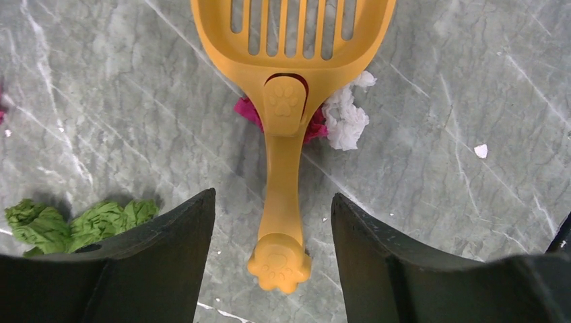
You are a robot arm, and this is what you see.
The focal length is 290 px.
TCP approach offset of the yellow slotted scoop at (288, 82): 0.034 metres
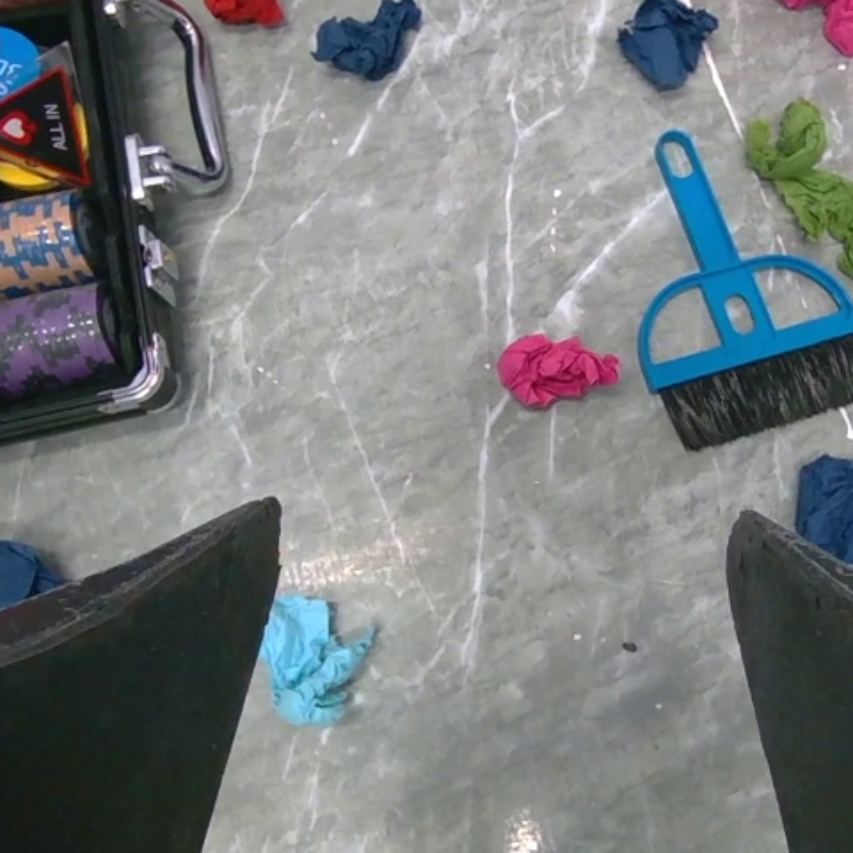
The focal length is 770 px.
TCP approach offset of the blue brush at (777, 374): 0.165 metres
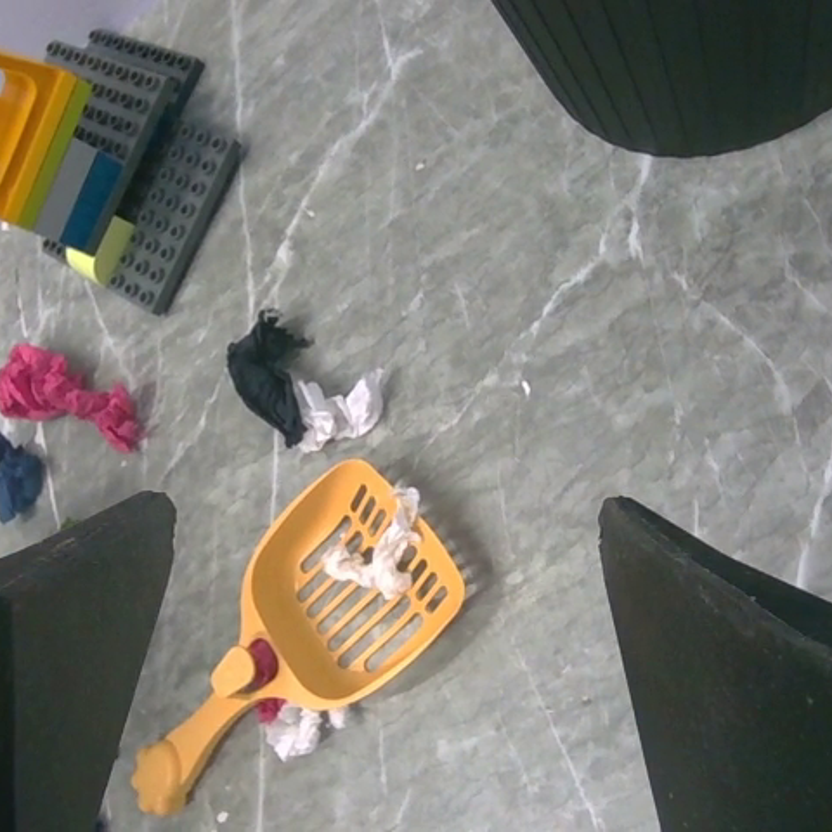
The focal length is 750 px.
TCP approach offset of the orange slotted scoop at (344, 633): 0.089 metres
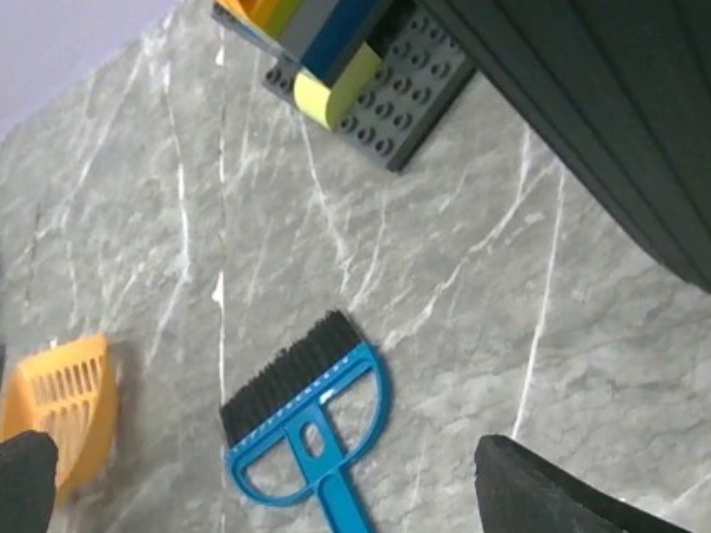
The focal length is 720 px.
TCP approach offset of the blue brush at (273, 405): 0.158 metres
